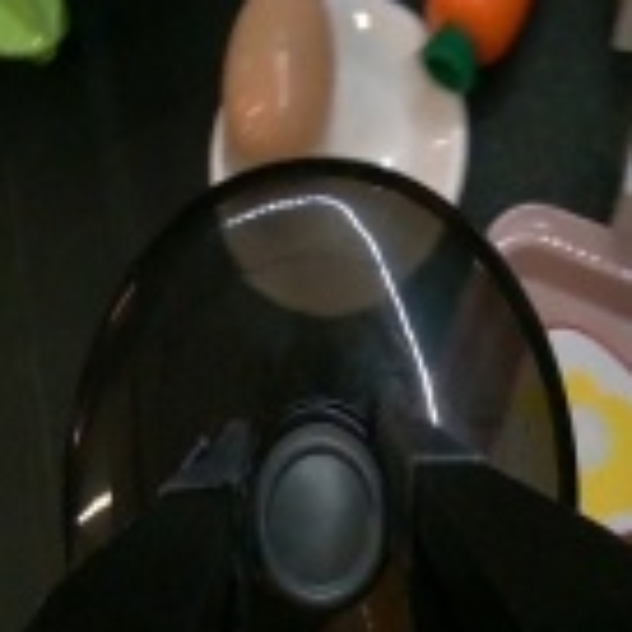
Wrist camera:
> Looking at this photo, what's the depth of the point at <620, 99>? Answer in mm.
333
> Is the point at <267, 67> out past 800 millimetres from the camera? Return a boolean.
false
> distance from camera to the point at <48, 411>? Answer in mm.
367
> How far does the point at <439, 123> lie from the point of view of this shot? Answer in mm.
345
> Depth estimate for the point at <615, 276>, please. Answer in mm.
301
> Please verify whether the lens is less than 600 millimetres from the point at <480, 178>. Return a boolean.
true
> How far off is the point at <439, 123> from the point at <480, 178>? Answer in mm.
28
> From the camera, how far is the point at <601, 285>? Answer in mm.
306
